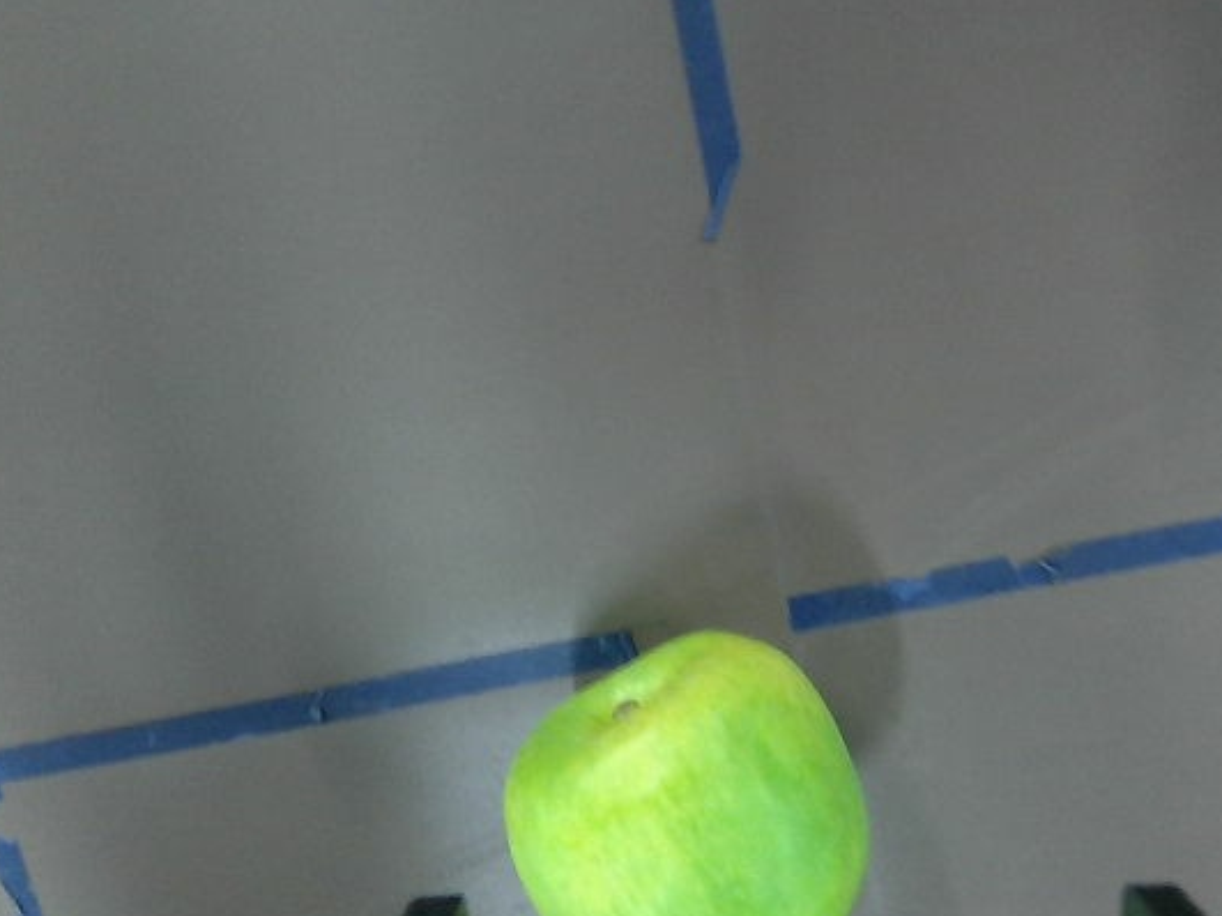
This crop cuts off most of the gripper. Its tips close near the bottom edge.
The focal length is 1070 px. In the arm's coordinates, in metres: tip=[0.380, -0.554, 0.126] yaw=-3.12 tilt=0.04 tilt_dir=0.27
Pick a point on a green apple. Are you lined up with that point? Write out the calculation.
Green apple: at (686, 815)
Spot straight below the gripper: (778, 746)
Error right in the image ≈ -0.020 m
Error up in the image ≈ -0.015 m
Image right, in the arm's axes = (cos(yaw), sin(yaw)) = (cos(-3.12), sin(-3.12)) = (-1.000, -0.022)
Image up, in the arm's axes = (-sin(yaw), cos(yaw)) = (0.022, -1.000)
Move = error right × image right + error up × image up = -0.020 × (-1.000, -0.022) + (-0.015) × (0.022, -1.000) = (0.020, 0.015) m
Target = tip + move = (0.380, -0.554) + (0.020, 0.015) = (0.400, -0.539) m
Length of the move = √(0.020² + 0.015²) = 0.025 m
Lined up (within 0.02 m)? 0.025 ≥ 0.02, so no
